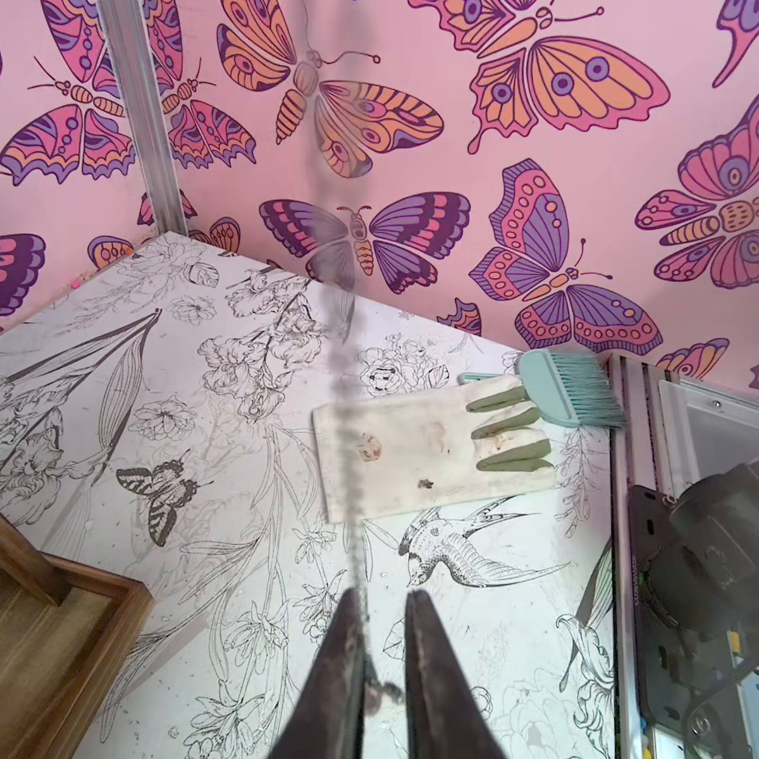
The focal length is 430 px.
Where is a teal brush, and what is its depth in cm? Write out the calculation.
Pixel: (567, 383)
Opposite edges: (524, 387), (611, 389)
Size in the image = sqrt((611 - 524)^2 + (389 - 387)^2) = 87 px
Real size ≈ 11.2 cm
Depth = focal length * real size / size in the image = 430 * 11.2 / 87 = 55.4 cm
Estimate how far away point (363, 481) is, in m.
0.418
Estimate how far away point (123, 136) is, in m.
0.623
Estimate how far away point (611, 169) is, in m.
0.465
